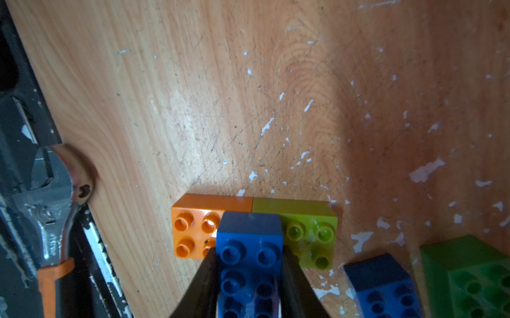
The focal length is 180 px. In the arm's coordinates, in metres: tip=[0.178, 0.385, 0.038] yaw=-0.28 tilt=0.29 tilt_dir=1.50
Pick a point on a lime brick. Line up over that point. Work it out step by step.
Lime brick: at (310, 235)
Going straight down, the gripper lands at: (253, 227)
Gap right in the picture ≈ 0.034 m
Gap up in the picture ≈ 0.007 m (measured parallel to the ground, though from here the point appears below the landing spot)
Picture right, in the arm's axes = (cos(yaw), sin(yaw)) = (cos(-0.28), sin(-0.28)) = (0.961, -0.276)
Picture up, in the arm's axes = (-sin(yaw), cos(yaw)) = (0.276, 0.961)
Move = gap right × picture right + gap up × picture up = 0.034 × (0.961, -0.276) + 0.007 × (0.276, 0.961) = (0.035, -0.003) m
Target = tip + move = (0.178, 0.385) + (0.035, -0.003) = (0.213, 0.382) m
Length of the move = √(0.035² + (-0.003)²) = 0.035 m
Lined up to begin with (within 0.02 m)? 0.035 ≥ 0.02, so no
